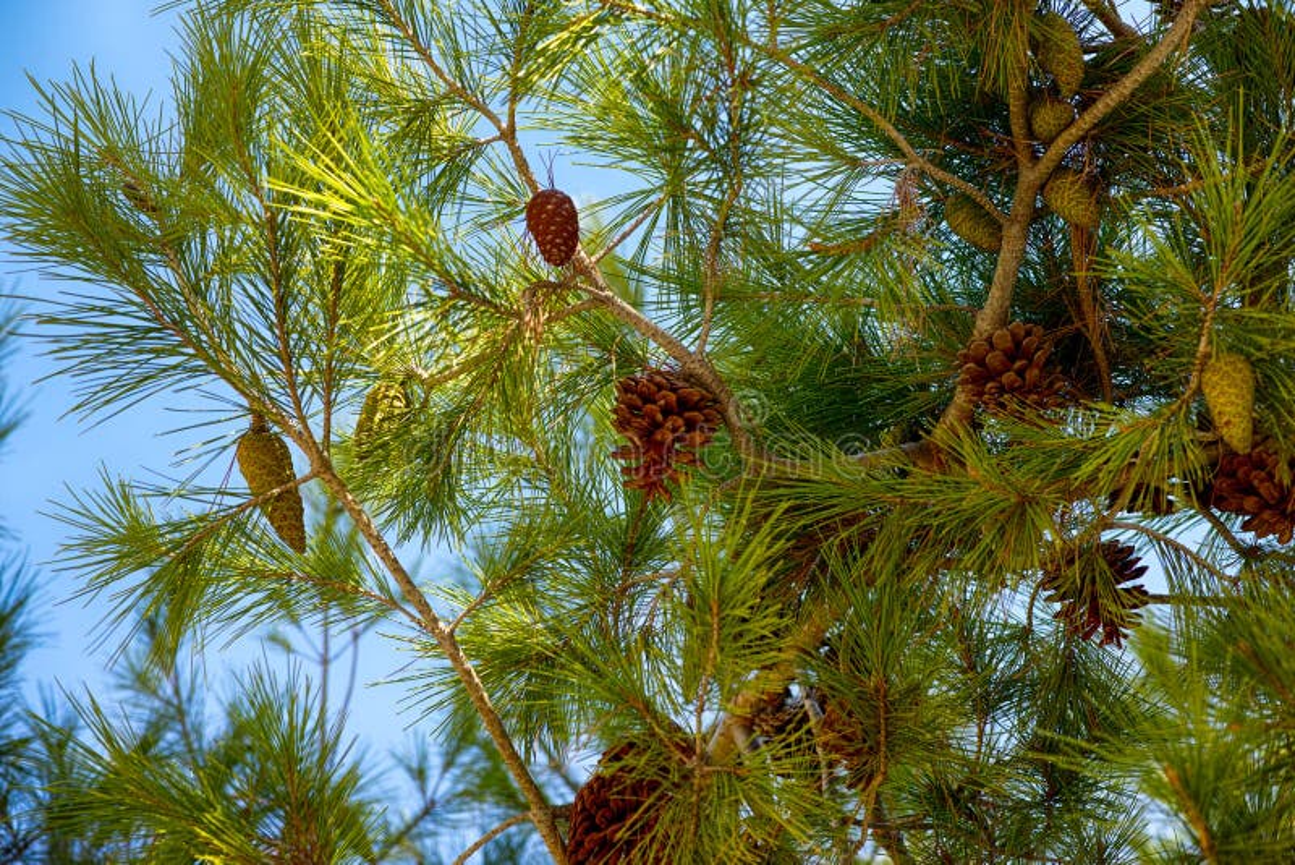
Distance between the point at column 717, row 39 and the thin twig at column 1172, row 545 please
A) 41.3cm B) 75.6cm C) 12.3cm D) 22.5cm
A
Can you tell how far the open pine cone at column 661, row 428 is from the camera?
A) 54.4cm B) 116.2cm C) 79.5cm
B
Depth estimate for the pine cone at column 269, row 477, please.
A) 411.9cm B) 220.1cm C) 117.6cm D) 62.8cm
C
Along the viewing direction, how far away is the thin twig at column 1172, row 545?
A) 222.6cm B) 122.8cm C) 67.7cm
B
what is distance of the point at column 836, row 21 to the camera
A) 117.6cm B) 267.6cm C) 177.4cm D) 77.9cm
A
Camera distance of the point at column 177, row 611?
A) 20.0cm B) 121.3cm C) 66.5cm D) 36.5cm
B
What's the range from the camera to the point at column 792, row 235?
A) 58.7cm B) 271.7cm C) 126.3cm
C
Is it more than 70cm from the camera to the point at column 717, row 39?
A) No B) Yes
B
